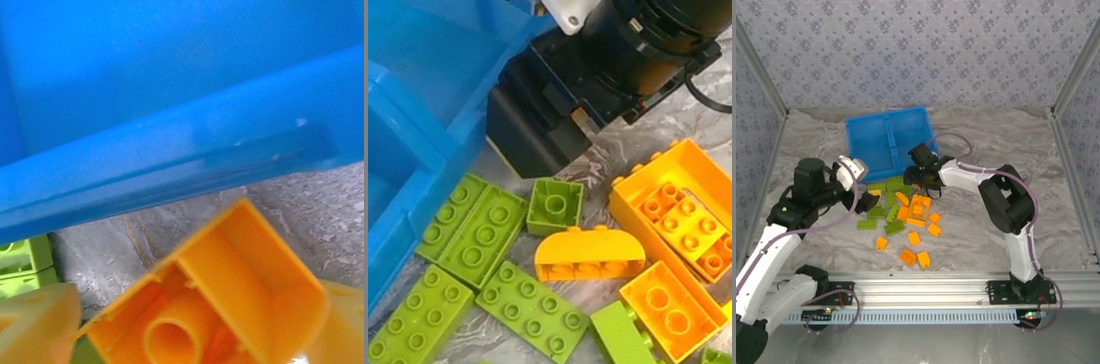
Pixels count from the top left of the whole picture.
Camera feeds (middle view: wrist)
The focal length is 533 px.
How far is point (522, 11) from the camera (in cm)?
41.1
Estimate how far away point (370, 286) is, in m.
0.299
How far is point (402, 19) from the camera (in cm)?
47.2
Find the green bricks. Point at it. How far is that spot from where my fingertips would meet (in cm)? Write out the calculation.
Where the fingertips would meet: pixel (534, 316), depth ≈ 9.3 cm
Green bricks: pixel (534, 313), depth ≈ 31.1 cm
Ahead = object depth − fingertip depth = 31.1 − 9.3 = 21.8 cm
Right of the fingertips ≈ 0.3 cm
Down from the fingertips ≈ 8.0 cm
Total distance = √(ahead² + right² + down²) = √(21.8² + 0.3² + 8.0²) = 23.2 cm
